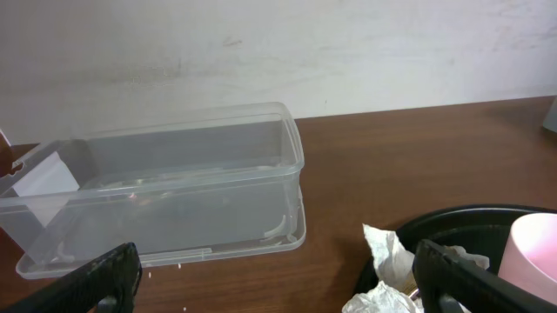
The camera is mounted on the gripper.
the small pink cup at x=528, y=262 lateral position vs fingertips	right 16.2 cm
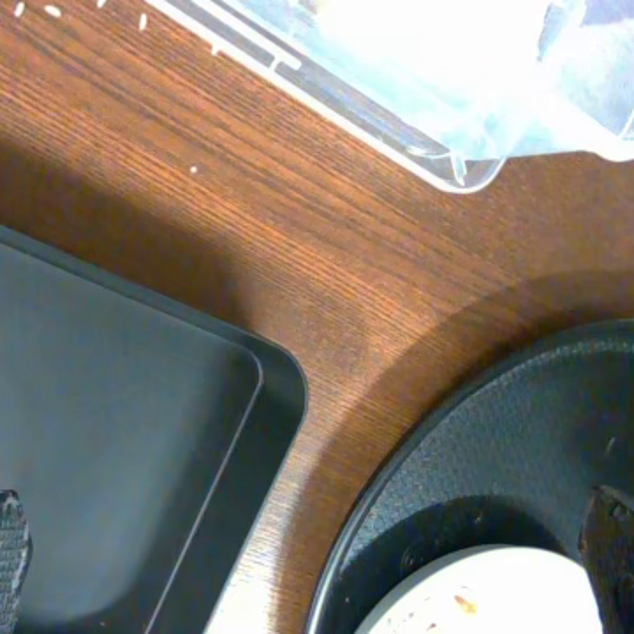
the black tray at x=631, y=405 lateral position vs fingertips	right 19.0 cm
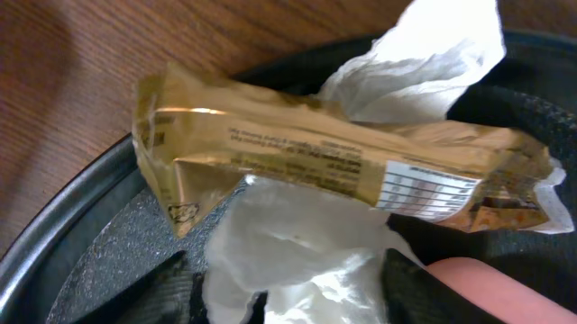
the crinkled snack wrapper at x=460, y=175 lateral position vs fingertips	right 3.9 cm
